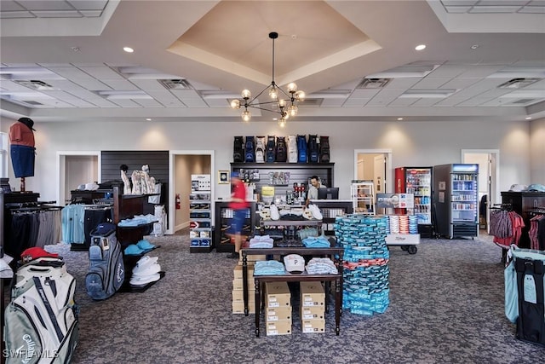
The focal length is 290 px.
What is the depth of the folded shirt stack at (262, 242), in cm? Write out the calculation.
Opposite edges: (249, 241), (273, 241)
Real size ≈ 27.2 cm
Size in the image = 273 − 249 = 24 px
Distance = focal length × real size ÷ size in the image = 290 × 27.2 ÷ 24 = 328.7 cm
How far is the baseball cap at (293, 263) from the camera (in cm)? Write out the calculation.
Opposite edges: (283, 263), (305, 263)
Real size ≈ 22.1 cm
Size in the image = 305 − 283 = 22 px
Distance = focal length × real size ÷ size in the image = 290 × 22.1 ÷ 22 = 291.3 cm
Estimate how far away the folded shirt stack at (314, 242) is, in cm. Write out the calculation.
Opposite edges: (302, 242), (329, 241)
Real size ≈ 30.7 cm
Size in the image = √((329 − 302)² + (242 − 241)²) = 27 px
Distance = focal length × real size ÷ size in the image = 290 × 30.7 ÷ 27 = 329.7 cm
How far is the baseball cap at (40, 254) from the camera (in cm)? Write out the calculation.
Opposite edges: (20, 259), (58, 254)
Real size ≈ 37.9 cm
Size in the image = √((58 − 20)² + (259 − 254)²) = 38 px
Distance = focal length × real size ÷ size in the image = 290 × 37.9 ÷ 38 = 289.2 cm
